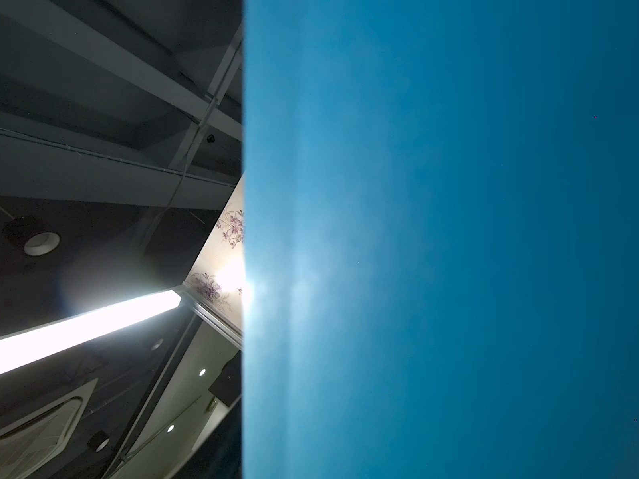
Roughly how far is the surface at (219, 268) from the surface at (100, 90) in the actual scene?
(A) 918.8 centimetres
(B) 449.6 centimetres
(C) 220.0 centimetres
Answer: (C) 220.0 centimetres
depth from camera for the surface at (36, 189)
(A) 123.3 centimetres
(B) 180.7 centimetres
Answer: (B) 180.7 centimetres
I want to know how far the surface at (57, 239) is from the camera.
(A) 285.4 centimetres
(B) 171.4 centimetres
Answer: (B) 171.4 centimetres
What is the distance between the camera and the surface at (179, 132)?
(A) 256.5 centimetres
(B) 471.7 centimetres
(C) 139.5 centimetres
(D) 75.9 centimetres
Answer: (A) 256.5 centimetres
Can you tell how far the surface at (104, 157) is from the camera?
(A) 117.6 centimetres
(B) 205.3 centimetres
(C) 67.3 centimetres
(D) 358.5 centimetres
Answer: (B) 205.3 centimetres
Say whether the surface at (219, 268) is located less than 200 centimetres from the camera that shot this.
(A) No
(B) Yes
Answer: (B) Yes
